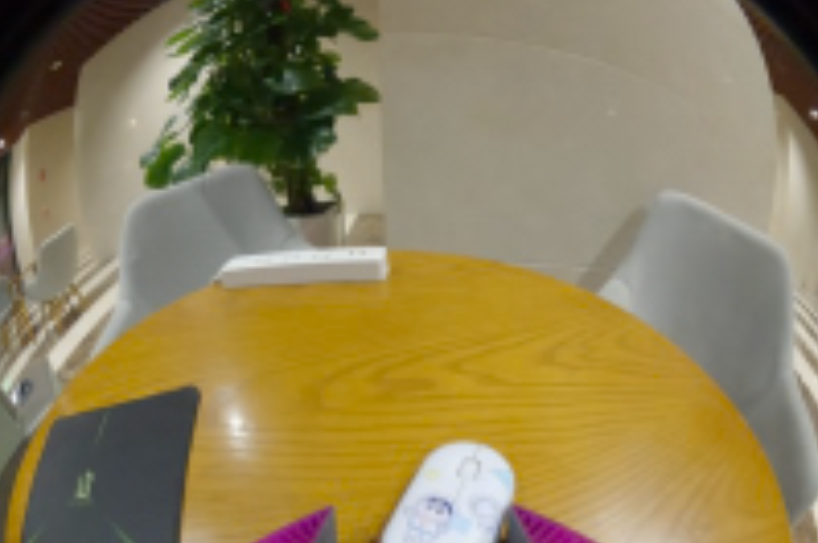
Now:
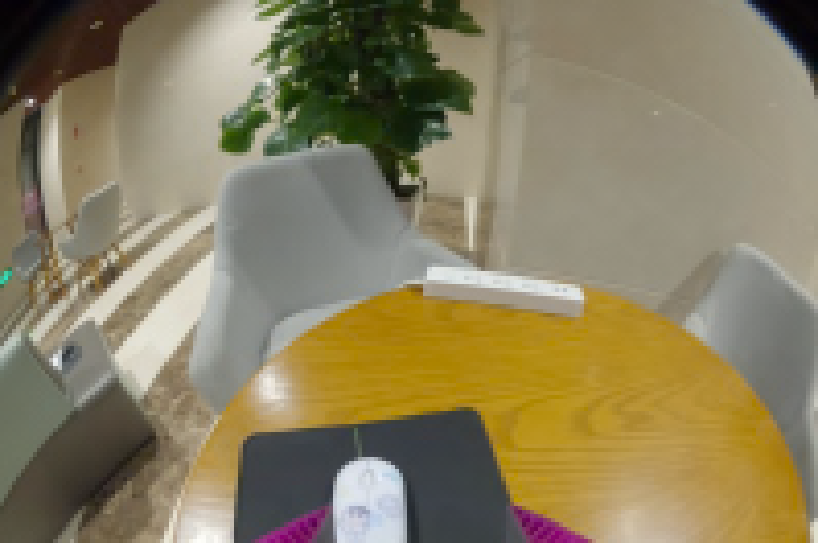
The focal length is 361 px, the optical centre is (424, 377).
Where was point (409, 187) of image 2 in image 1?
[325, 203]
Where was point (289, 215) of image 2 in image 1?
[181, 240]
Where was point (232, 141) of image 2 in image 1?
[154, 178]
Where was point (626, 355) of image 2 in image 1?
[430, 312]
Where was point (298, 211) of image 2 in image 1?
[188, 235]
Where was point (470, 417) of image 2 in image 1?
[189, 394]
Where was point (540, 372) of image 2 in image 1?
[291, 342]
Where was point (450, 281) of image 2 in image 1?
[241, 268]
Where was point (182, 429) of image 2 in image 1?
hidden
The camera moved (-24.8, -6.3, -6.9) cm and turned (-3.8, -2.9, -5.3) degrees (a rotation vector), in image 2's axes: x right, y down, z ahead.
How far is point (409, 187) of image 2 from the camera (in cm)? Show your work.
Match in image 1: (325, 203)
Lens distortion: too large to triangulate
Depth by eye ≈ 163.4 cm
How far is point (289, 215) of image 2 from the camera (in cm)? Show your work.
Match in image 1: (181, 240)
Lens distortion: too large to triangulate
Depth by eye ≈ 88.5 cm
